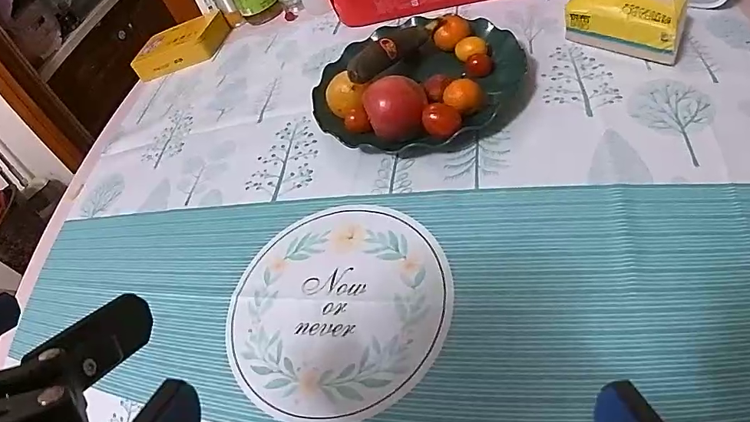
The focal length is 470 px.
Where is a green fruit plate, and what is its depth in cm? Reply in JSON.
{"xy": [503, 84], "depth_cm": 46.0}
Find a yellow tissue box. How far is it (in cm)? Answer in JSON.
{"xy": [193, 42], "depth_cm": 69.3}
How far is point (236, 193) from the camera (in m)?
0.49
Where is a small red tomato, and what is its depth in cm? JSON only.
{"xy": [440, 118], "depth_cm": 41.2}
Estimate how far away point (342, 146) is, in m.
0.49
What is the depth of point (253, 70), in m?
0.64
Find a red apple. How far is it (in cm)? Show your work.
Position in the image: (393, 100)
Opposite edges: (394, 75), (394, 140)
Apparent span = 140 - 75 = 65 px
Actual span ≈ 6.2 cm
Distance from the camera = focal length · actual span / apparent span = 470 · 6.2 / 65 = 44.8 cm
